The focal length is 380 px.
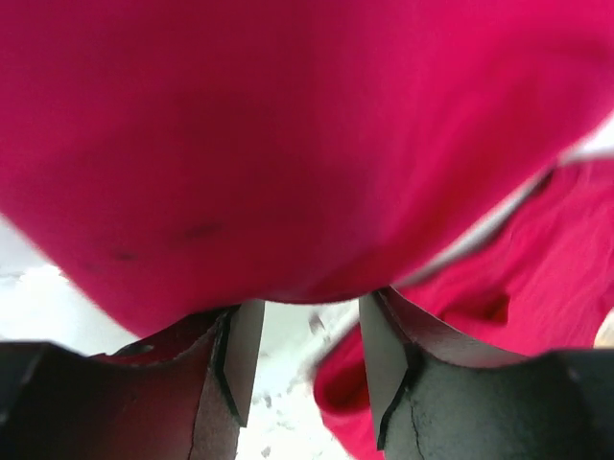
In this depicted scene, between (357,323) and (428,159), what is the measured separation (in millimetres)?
91

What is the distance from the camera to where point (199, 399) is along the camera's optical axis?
6.8 centimetres

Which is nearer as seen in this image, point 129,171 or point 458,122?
point 129,171

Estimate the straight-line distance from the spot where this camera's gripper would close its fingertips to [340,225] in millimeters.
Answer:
24

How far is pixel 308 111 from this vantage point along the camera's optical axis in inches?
4.93

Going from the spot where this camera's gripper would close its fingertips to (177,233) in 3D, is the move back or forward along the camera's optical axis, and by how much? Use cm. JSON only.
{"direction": "back", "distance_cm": 3.0}

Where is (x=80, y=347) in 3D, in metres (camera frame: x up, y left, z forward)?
(-0.039, 0.077, 0.123)

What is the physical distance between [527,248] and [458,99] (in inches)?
5.58

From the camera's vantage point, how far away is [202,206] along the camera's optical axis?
122 mm

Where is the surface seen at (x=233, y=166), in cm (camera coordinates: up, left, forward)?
(2.1, 2.6, 12.2)

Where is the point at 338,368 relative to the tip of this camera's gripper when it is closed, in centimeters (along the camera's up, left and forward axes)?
(-5.3, -1.5, 4.8)

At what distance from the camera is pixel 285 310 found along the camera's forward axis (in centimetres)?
16.7

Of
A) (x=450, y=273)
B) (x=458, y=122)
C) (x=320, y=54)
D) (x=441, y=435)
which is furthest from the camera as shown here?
(x=450, y=273)

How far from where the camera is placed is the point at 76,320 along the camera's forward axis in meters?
0.119

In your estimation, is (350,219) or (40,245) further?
(350,219)

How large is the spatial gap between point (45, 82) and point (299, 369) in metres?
0.157

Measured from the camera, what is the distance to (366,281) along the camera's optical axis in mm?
126

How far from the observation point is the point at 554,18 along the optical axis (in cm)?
16.0

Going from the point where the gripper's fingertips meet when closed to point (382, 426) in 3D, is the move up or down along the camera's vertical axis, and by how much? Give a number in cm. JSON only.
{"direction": "down", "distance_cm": 3.4}

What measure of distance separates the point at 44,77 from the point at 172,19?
0.033 m

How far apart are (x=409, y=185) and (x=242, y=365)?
0.102 meters

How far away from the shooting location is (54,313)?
4.52 inches

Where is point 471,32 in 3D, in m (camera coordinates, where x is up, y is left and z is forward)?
(0.079, -0.063, 0.146)

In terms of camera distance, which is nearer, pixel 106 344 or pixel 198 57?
pixel 198 57

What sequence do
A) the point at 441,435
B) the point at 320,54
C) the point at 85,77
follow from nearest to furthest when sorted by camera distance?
1. the point at 441,435
2. the point at 85,77
3. the point at 320,54

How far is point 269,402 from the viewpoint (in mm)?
188

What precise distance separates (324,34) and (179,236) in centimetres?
7.8
